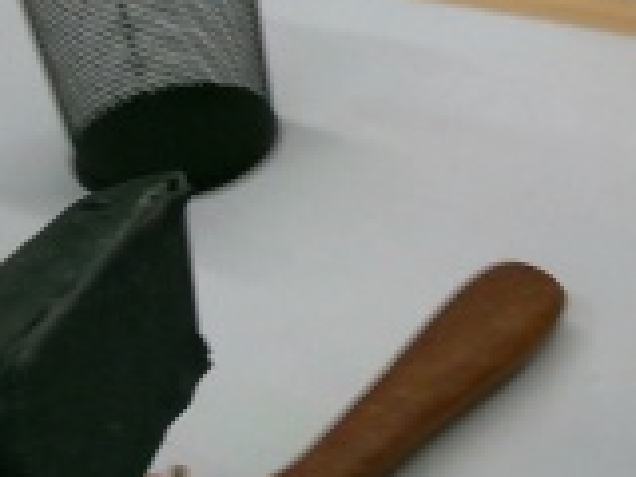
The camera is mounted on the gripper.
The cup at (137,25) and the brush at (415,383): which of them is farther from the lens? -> cup
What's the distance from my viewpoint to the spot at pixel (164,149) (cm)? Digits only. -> 32.3
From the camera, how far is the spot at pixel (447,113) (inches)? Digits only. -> 14.3
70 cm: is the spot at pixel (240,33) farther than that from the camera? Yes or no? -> No
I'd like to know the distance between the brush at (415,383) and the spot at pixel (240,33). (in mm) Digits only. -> 152
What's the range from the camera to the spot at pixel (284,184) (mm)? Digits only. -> 335
